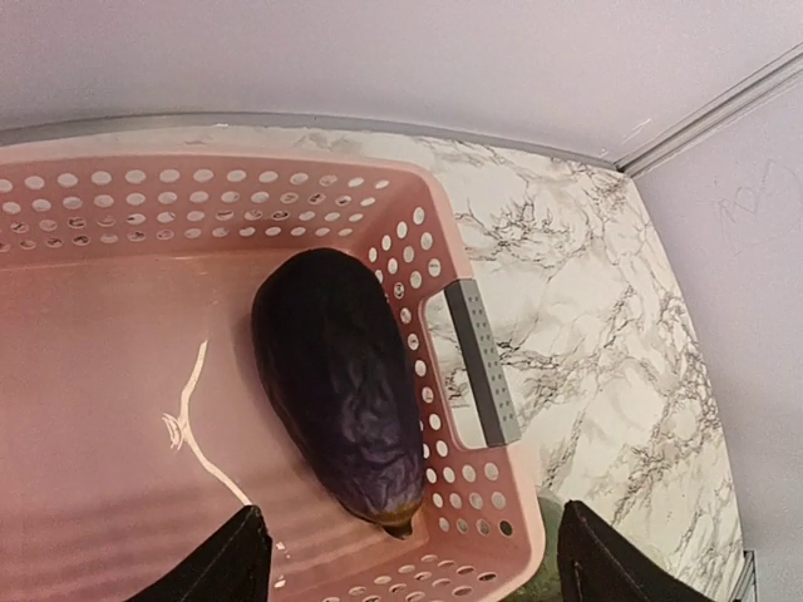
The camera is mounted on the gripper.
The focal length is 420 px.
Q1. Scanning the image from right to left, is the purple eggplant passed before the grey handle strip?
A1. no

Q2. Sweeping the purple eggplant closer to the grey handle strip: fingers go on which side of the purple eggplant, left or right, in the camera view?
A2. left

